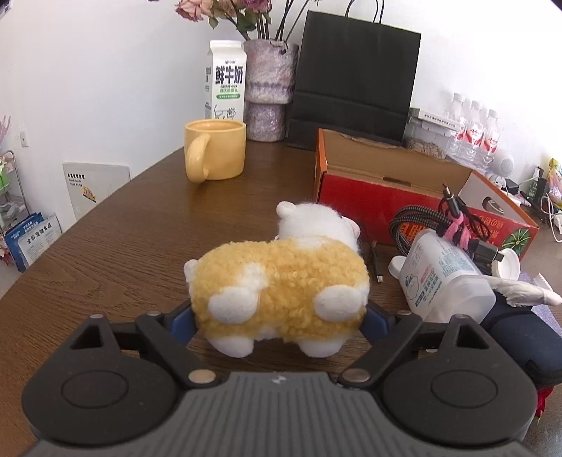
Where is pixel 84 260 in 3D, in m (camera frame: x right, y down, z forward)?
(-0.197, 0.031, 0.210)

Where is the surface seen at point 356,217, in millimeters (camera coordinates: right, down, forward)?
(80, -11, 270)

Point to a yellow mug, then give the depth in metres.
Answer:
[214, 153], 0.358 metres

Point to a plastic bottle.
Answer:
(443,276)

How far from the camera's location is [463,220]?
176 mm

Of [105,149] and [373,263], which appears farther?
[105,149]

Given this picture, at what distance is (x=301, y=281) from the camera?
0.369 ft

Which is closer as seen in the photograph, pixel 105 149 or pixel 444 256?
pixel 444 256

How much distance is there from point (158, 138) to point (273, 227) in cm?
64.8

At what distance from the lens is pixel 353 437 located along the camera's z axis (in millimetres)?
38

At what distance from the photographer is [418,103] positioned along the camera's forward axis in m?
0.571

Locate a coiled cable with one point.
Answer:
[423,218]

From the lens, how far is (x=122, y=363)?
5.5 centimetres

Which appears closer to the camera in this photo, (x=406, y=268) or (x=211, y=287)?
(x=211, y=287)

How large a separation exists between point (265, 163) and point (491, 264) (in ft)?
1.297

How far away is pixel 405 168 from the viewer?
450 millimetres

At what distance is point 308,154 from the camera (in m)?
0.551

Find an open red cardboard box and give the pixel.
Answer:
(390, 185)

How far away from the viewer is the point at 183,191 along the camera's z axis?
0.347 m

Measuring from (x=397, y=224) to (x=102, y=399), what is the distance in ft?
0.814

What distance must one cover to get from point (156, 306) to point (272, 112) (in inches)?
19.78
